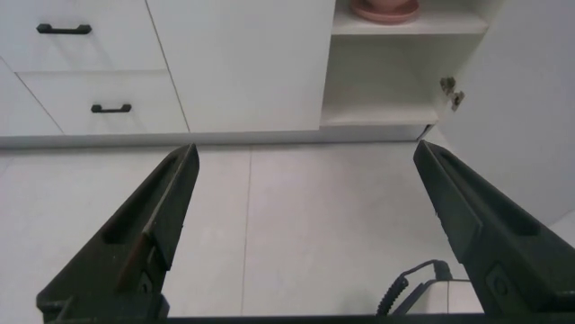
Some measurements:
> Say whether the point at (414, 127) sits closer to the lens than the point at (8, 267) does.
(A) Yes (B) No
(B) No
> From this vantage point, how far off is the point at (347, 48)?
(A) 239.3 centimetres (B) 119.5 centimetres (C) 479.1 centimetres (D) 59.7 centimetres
(B) 119.5 centimetres
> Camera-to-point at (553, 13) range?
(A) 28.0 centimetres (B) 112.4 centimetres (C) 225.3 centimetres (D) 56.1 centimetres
(D) 56.1 centimetres
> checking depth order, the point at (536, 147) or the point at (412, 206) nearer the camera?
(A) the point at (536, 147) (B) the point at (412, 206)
(A) the point at (536, 147)
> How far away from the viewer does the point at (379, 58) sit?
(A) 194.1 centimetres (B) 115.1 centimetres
(B) 115.1 centimetres
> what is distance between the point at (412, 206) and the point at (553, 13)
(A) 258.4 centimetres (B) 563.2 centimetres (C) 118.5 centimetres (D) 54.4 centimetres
(D) 54.4 centimetres
